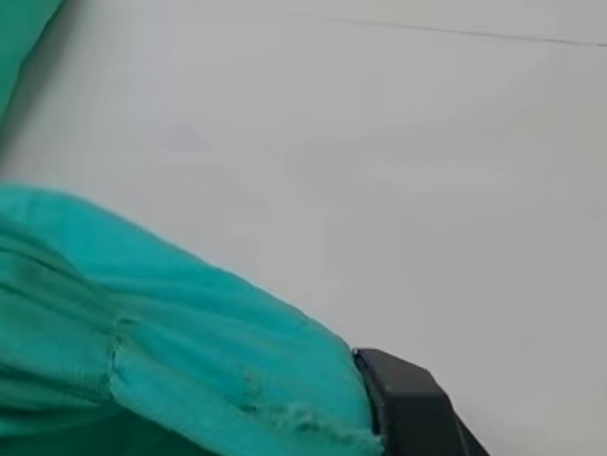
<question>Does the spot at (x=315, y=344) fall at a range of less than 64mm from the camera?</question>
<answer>no</answer>
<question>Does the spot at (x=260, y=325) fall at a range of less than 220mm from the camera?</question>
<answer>yes</answer>
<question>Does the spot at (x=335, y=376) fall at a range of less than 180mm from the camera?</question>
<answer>yes</answer>
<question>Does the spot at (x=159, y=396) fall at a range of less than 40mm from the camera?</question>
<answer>no</answer>
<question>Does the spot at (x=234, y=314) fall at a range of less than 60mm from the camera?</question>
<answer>no</answer>
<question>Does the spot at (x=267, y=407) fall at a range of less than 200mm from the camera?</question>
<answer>yes</answer>
